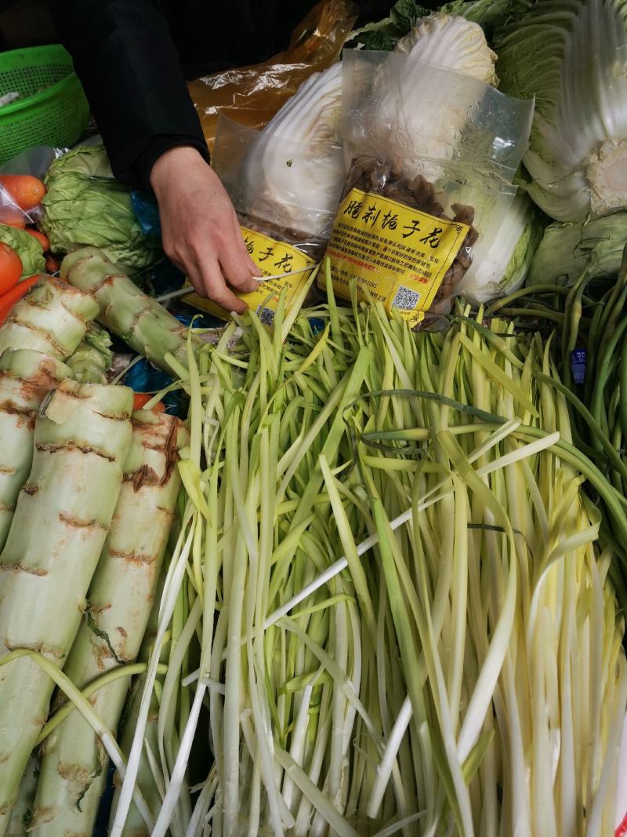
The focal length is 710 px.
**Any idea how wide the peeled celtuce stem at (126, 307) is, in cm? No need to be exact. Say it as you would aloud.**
Five centimetres

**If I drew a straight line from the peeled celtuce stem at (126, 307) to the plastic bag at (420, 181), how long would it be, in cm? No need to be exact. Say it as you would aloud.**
Thirty-two centimetres

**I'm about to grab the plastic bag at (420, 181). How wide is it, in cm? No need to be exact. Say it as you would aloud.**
Seventeen centimetres

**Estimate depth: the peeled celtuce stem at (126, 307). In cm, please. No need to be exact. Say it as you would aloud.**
Seventy centimetres

